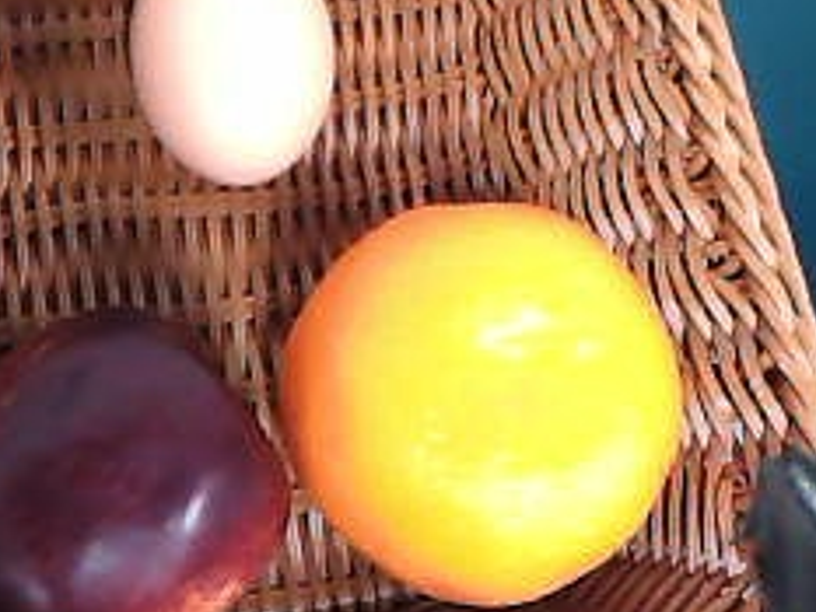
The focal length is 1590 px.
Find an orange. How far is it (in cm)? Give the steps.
Pixel: (481, 368)
Edge pixels: (341, 257), (626, 541)
Size in the image = √((626 − 341)² + (541 − 257)²) = 402 px
Physical size ≈ 7.4 cm
Distance = focal length × physical size ÷ size in the image = 1590 × 7.4 ÷ 402 = 29.3 cm
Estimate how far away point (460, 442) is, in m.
0.283
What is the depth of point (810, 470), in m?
0.123
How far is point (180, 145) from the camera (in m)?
0.328
